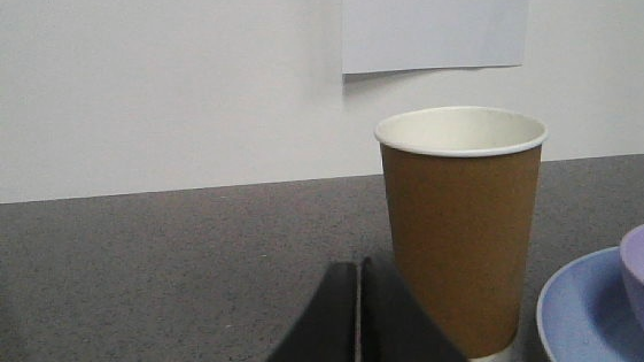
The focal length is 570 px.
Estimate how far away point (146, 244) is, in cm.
47.9
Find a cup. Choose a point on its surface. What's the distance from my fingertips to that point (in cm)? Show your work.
Where the fingertips would meet: at (358, 296), depth ≈ 12.0 cm
Cup: at (460, 166), depth ≈ 25.1 cm
Ahead = object depth - fingertip depth = 25.1 - 12.0 = 13.1 cm
Right of the fingertips ≈ 4.5 cm
Down from the fingertips ≈ -2.5 cm
Total distance = √(ahead² + right² + down²) = √(13.1² + 4.5² + (-2.5)²) = 14.1 cm
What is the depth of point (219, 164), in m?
0.620
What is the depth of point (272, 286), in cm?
39.8
